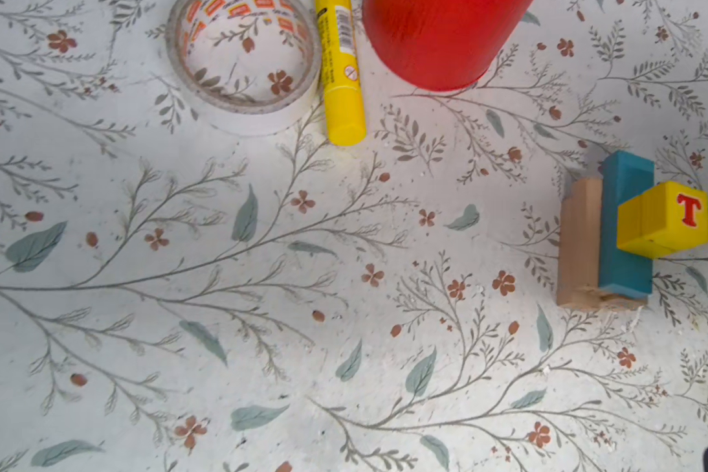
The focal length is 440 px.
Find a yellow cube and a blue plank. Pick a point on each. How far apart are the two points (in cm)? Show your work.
Yellow cube: at (669, 218), depth ≈ 24.4 cm
Blue plank: at (626, 276), depth ≈ 27.7 cm
Gap across the image ≈ 3.1 cm
Depth gap = 27.7 - 24.4 = 3.3 cm
Distance = √(gap across the image² + depth gap²) = √(3.1² + 3.3²) = 4.5 cm
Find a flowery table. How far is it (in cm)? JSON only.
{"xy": [235, 327], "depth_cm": 25.5}
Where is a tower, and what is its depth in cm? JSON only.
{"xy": [613, 205], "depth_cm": 28.9}
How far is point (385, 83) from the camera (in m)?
0.312
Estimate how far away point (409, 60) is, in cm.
29.9
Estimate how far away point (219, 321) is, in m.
0.254
